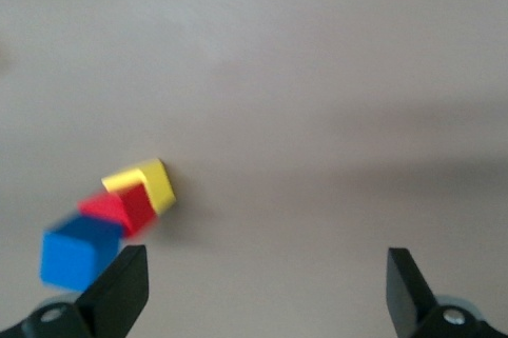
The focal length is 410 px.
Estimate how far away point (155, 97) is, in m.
0.482
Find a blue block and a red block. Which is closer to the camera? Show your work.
Blue block: at (81, 244), depth ≈ 35.3 cm
Red block: at (125, 207), depth ≈ 39.8 cm
Comparison: 35.3 < 39.8
Closer: blue block
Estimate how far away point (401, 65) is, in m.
0.446
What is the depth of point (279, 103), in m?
0.467
